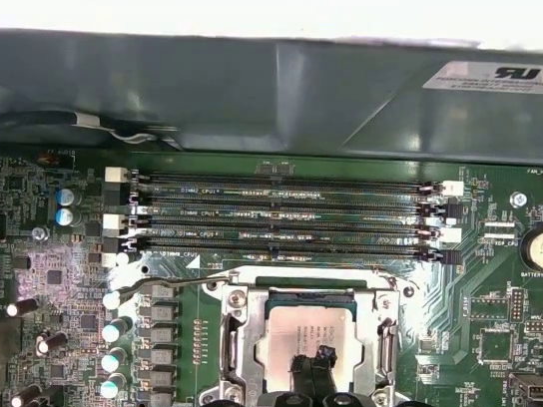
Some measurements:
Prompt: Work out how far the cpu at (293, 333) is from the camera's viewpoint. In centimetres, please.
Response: Approx. 18 centimetres

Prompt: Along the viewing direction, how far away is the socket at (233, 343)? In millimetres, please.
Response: Approx. 184 millimetres

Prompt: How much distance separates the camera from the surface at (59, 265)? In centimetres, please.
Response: Approx. 19 centimetres

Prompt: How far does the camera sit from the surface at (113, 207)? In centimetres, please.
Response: Approx. 17 centimetres

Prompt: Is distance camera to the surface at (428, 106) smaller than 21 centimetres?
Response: Yes

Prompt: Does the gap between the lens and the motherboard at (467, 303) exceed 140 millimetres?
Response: Yes

